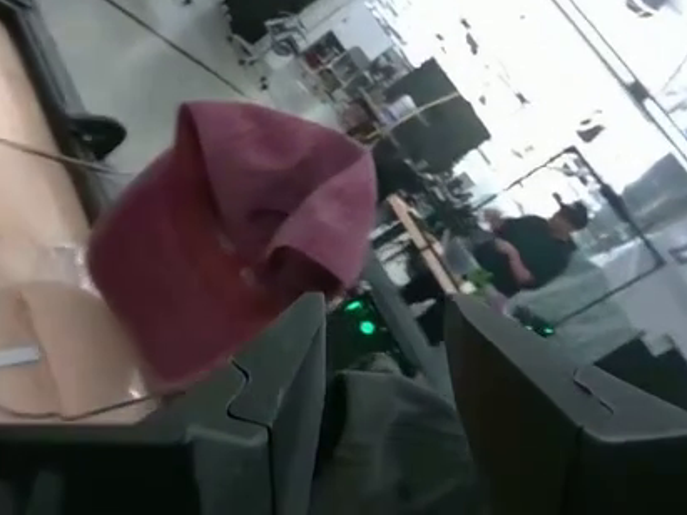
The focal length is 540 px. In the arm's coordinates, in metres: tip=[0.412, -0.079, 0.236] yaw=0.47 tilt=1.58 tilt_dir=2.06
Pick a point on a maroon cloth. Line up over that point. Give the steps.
Maroon cloth: at (234, 229)
Spot straight below the gripper: below the picture
Error right in the picture ≈ 0.030 m
Error up in the picture ≈ 0.301 m
Picture right, in the arm's axes = (cos(yaw), sin(yaw)) = (cos(0.47), sin(0.47)) = (0.892, 0.453)
Picture up, in the arm's axes = (-sin(yaw), cos(yaw)) = (-0.453, 0.892)
Move = error right × picture right + error up × picture up = 0.030 × (0.892, 0.453) + 0.301 × (-0.453, 0.892) = (-0.110, 0.282) m
New position = tip + move = (0.412, -0.079) + (-0.110, 0.282) = (0.302, 0.203) m
Distance to move = √((-0.110)² + 0.282²) = 0.303 m
Lined up to begin with (within 0.02 m)? 0.303 ≥ 0.02, so no
